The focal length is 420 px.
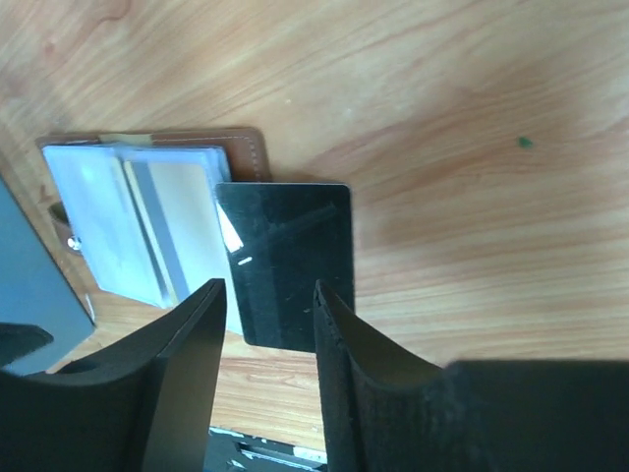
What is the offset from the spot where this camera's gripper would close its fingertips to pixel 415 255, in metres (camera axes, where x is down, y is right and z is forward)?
(-0.012, 0.053, 0.005)

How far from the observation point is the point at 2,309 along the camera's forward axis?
27.1cm

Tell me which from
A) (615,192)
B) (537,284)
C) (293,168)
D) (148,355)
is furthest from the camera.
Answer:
(293,168)

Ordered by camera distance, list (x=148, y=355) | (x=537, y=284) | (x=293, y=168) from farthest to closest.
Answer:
(x=293, y=168) → (x=537, y=284) → (x=148, y=355)

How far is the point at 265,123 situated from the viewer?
0.517 feet

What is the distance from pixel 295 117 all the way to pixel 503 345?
0.109 metres

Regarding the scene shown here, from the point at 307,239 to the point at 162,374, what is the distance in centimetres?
9.8

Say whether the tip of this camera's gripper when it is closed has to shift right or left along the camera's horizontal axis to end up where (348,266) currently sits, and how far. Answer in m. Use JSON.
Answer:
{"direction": "right", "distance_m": 0.030}

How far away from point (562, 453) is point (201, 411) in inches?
3.71

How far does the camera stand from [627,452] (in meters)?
0.031

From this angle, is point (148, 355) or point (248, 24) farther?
point (248, 24)

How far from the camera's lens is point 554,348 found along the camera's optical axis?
0.144 m

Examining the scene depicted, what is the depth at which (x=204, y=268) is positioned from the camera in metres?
0.198

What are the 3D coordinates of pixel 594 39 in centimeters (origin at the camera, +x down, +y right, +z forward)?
(-4.6, 6.5, 10.2)

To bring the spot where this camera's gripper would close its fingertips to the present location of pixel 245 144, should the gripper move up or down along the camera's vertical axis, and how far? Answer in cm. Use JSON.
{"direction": "up", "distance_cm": 5.5}

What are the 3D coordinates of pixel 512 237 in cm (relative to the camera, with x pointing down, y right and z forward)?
(0.0, 6.0, 13.3)

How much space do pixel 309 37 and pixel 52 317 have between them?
283mm

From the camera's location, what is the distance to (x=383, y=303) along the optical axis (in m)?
0.171

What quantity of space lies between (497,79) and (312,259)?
0.089 meters

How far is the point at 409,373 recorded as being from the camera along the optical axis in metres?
0.070

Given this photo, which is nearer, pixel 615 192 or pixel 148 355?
pixel 148 355

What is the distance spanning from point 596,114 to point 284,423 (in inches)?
8.83

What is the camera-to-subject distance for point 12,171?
0.279 meters

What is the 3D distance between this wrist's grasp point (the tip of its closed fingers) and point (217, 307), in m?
0.024

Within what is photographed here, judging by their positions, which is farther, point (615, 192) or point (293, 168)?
point (293, 168)

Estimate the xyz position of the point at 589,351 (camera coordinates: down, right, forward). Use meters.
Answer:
(0.036, 0.086, 0.139)

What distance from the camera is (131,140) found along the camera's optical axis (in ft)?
0.638
